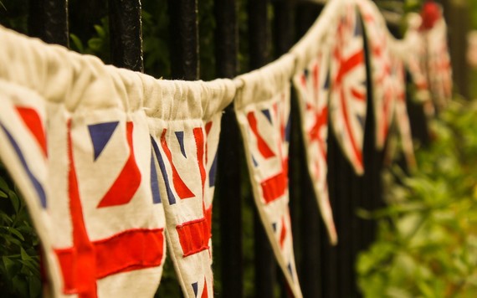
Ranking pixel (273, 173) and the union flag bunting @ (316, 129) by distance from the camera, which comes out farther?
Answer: The union flag bunting @ (316, 129)
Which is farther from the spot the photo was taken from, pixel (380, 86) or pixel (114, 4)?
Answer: Pixel (380, 86)
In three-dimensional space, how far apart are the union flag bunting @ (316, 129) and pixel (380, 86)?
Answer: About 42.7cm
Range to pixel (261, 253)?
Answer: About 118.2cm
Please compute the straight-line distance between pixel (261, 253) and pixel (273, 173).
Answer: About 19.8cm
